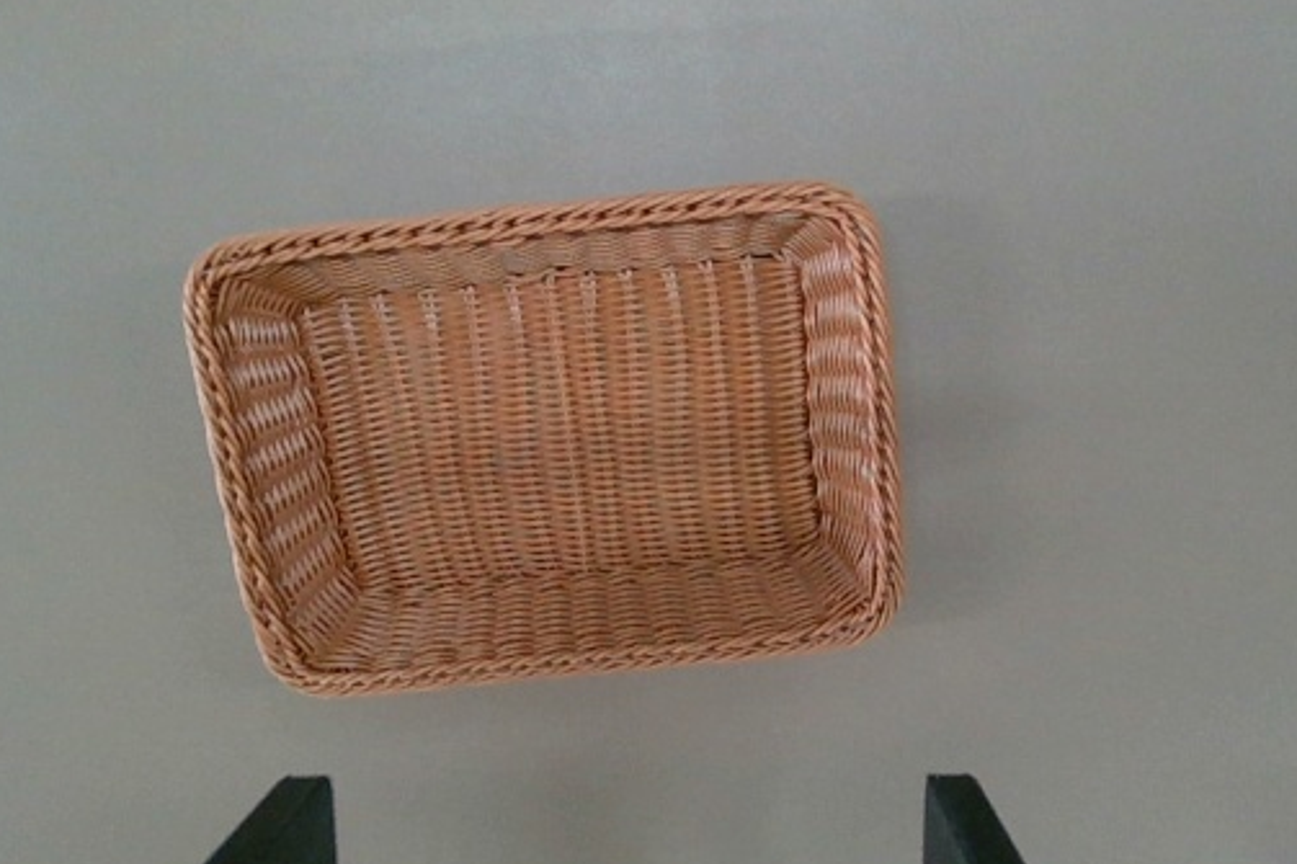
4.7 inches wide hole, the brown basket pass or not No
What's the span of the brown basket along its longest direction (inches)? Somewhere around 13.6 inches.
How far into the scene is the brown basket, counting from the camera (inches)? It's about 19.1 inches away.
